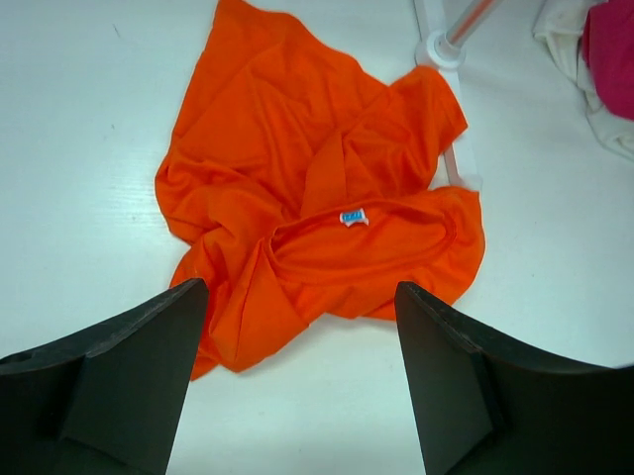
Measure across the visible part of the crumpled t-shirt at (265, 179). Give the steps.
True size ≈ 34.9 cm
Endpoints: (156, 199), (452, 147)
Size in pixels = √((452 - 156)² + (199 - 147)²) = 301 px
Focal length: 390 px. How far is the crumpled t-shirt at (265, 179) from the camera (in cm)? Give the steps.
Depth = focal length × true size / size in pixels = 390 × 34.9 / 301 = 45.2 cm
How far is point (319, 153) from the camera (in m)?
0.425
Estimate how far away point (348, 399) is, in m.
0.421
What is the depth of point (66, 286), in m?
0.386
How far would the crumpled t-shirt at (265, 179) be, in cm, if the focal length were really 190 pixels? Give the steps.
Depth = focal length × true size / size in pixels = 190 × 34.9 / 301 = 22.0 cm
